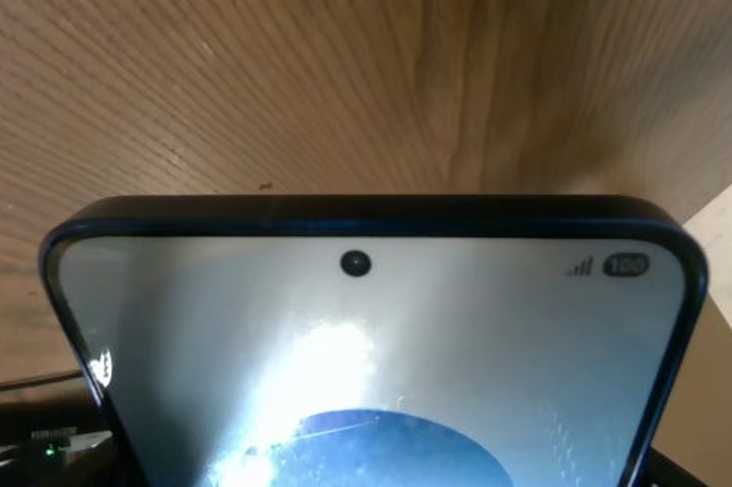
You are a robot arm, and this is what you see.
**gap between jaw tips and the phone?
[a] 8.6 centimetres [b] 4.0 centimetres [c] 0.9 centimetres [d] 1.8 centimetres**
b

